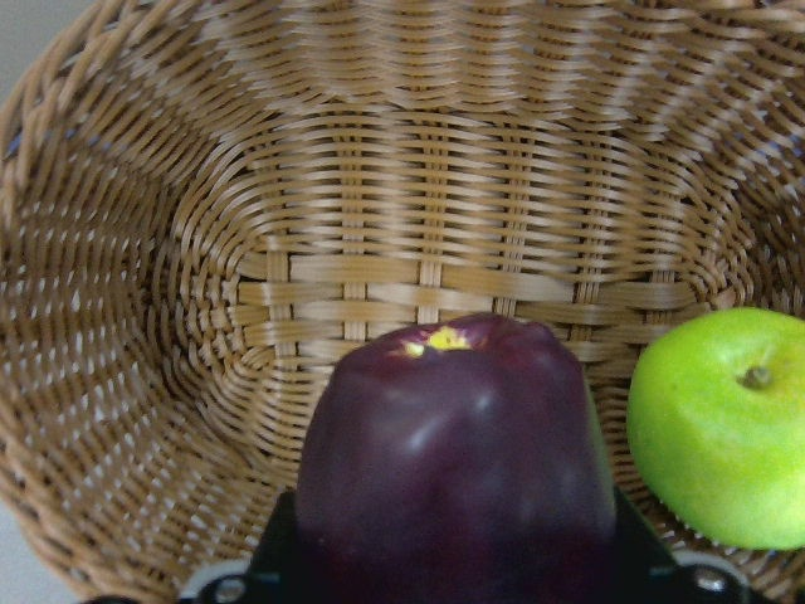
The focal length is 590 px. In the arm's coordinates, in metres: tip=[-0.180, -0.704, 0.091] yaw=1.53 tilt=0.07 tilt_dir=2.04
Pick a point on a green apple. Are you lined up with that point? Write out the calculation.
Green apple: at (717, 393)
Going straight down, the gripper lands at: (448, 512)
Error right in the image ≈ 0.095 m
Error up in the image ≈ 0.022 m
Image right, in the arm's axes = (cos(yaw), sin(yaw)) = (cos(1.53), sin(1.53)) = (0.041, 0.999)
Image up, in the arm's axes = (-sin(yaw), cos(yaw)) = (-0.999, 0.041)
Move = error right × image right + error up × image up = 0.095 × (0.041, 0.999) + 0.022 × (-0.999, 0.041) = (-0.018, 0.096) m
New position = tip + move = (-0.180, -0.704) + (-0.018, 0.096) = (-0.198, -0.608) m
Distance to move = √((-0.018)² + 0.096²) = 0.098 m
Lined up (within 0.02 m)? 0.098 ≥ 0.02, so no
